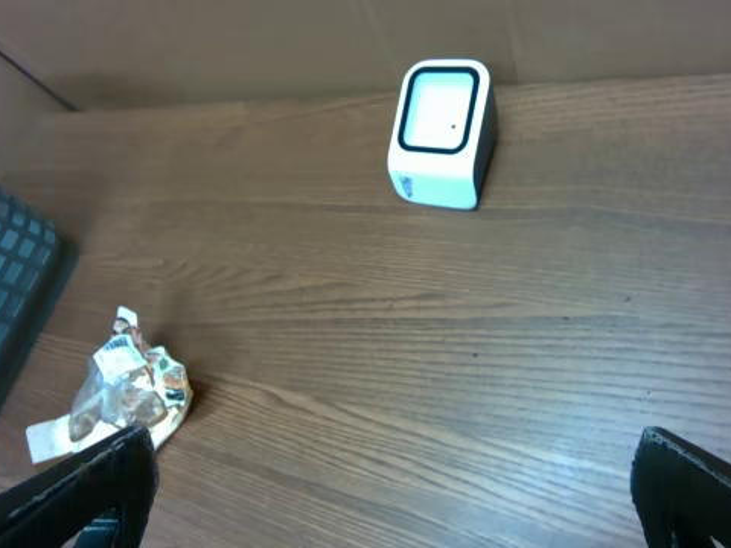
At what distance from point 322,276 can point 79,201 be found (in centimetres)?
46.8

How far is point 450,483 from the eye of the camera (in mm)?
400

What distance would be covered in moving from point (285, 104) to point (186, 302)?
29.5 cm

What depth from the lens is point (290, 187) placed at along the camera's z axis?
61.0 cm

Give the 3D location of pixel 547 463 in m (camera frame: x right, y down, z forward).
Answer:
(0.142, 0.148, 0.378)

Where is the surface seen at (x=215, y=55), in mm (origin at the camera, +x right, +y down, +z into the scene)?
(-201, -294, 671)

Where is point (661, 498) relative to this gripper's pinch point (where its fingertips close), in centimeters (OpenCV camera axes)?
(4.6, 0.4, -1.3)

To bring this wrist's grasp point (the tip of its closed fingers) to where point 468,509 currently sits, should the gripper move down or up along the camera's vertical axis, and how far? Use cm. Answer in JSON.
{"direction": "down", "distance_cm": 15.2}

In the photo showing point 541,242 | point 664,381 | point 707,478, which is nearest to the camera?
point 707,478

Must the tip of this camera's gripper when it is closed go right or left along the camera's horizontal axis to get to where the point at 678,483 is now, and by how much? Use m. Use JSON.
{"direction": "right", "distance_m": 0.046}

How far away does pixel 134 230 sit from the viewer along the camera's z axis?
2.271ft

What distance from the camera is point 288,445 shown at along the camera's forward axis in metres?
0.471

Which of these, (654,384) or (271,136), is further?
(271,136)

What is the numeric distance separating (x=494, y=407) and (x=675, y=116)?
32.4 centimetres

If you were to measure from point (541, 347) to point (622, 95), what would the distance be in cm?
27.5

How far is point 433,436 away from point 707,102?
0.399m

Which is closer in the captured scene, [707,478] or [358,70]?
[707,478]

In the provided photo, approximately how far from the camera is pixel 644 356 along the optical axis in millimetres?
380

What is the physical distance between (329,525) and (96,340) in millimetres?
391

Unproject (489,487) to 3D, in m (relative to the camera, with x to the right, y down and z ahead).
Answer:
(0.099, 0.170, 0.388)

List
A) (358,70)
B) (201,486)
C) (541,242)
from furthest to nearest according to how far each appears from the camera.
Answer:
(358,70), (201,486), (541,242)

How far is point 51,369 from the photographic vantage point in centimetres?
64.4

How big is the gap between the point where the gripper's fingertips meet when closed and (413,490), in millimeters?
349

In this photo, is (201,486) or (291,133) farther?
(291,133)

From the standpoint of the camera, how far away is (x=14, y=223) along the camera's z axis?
2.045ft

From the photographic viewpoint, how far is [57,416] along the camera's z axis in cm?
60.5

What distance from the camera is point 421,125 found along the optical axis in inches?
18.62
